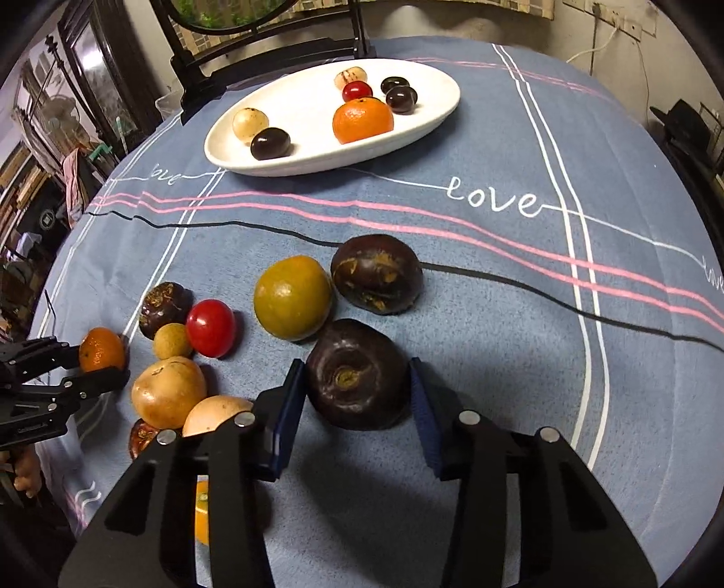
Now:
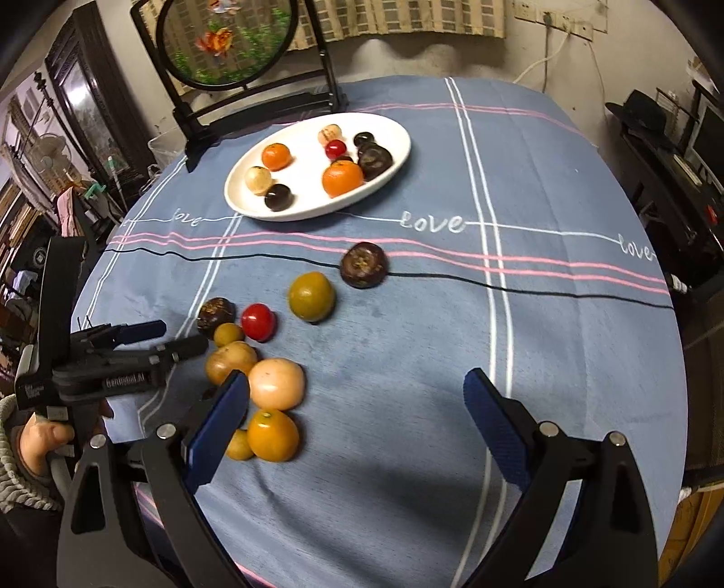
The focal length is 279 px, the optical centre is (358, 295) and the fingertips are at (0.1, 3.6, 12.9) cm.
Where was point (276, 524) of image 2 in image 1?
out of view
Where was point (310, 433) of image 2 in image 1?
[278, 515]
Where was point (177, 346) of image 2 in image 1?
[85, 381]
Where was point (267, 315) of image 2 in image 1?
[226, 318]
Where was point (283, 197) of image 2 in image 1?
[277, 145]
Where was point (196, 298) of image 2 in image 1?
[151, 278]
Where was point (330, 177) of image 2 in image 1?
[344, 117]
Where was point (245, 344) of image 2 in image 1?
[187, 365]
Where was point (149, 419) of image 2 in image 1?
[85, 439]
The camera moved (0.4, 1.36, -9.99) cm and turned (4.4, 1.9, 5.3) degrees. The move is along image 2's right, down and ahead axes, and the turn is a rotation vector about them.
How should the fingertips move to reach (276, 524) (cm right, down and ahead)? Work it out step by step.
Same point in image 1: out of view, so can't triangulate
Depth ≈ 14.8 cm
Right of the camera ≈ -6.1 cm
Down from the camera ≈ 17.1 cm
Offset = (right, down, depth) - fingertips = (-6.1, 17.1, 14.8) - (0.1, 3.6, 12.9) = (-6.2, 13.5, 1.9) cm
If I closed now, would that point be between the fingertips? no
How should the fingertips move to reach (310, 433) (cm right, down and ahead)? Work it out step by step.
Same point in image 1: (278, 515)
Lens distortion: too large to triangulate
Depth ≈ 18.8 cm
Right of the camera ≈ -3.6 cm
Down from the camera ≈ 10.3 cm
Offset = (right, down, depth) - fingertips = (-3.6, 10.3, 18.8) - (0.1, 3.6, 12.9) = (-3.7, 6.7, 5.9) cm
If I closed now, would that point be between the fingertips? no
